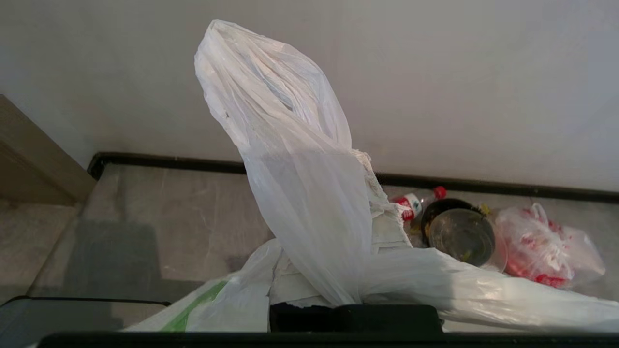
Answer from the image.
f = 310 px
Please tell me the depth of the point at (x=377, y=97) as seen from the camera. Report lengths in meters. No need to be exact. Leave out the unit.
0.63
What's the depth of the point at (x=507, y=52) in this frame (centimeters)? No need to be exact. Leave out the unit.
52
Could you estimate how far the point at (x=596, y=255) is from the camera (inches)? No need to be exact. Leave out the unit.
30
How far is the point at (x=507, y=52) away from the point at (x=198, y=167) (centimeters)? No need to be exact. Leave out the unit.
77
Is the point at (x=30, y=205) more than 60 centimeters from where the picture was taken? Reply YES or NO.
YES
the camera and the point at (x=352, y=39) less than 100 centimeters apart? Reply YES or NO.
YES
